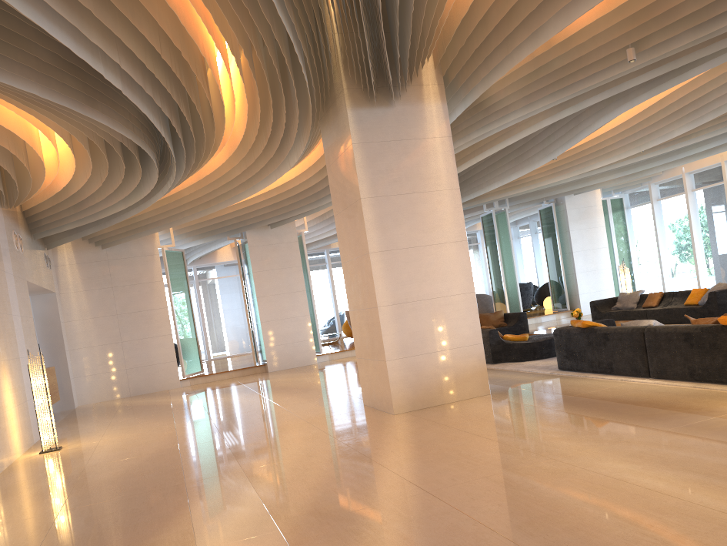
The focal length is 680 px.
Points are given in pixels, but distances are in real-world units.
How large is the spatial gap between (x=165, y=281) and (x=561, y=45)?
1845 cm

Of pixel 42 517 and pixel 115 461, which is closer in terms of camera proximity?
pixel 42 517

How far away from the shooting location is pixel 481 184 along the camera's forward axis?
16.3 m

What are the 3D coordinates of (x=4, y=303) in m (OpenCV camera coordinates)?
(-5.11, 0.45, 9.99)

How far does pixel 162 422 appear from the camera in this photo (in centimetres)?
1043

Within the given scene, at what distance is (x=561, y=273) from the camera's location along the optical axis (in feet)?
65.3

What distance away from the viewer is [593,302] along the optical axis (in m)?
15.2

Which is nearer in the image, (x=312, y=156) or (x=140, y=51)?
(x=140, y=51)

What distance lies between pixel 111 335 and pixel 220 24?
11458mm

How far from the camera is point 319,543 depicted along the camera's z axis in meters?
3.81

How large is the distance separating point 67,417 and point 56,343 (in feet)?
7.94

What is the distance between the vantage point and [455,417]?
6.96 metres

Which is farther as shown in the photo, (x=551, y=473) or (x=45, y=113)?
(x=45, y=113)

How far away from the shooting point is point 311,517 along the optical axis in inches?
170

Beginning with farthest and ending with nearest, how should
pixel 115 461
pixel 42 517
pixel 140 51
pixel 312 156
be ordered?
pixel 312 156, pixel 115 461, pixel 140 51, pixel 42 517

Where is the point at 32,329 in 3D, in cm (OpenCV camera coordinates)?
(-560, 98, 1185)

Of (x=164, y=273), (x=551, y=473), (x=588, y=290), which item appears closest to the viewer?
(x=551, y=473)

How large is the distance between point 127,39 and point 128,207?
23.5 feet

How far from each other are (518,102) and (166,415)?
7329 millimetres

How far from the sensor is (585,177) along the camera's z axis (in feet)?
58.2

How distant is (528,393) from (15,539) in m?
5.22

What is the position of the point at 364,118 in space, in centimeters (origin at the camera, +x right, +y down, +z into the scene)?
(1, -176, 794)

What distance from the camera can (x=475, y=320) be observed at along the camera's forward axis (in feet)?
26.6
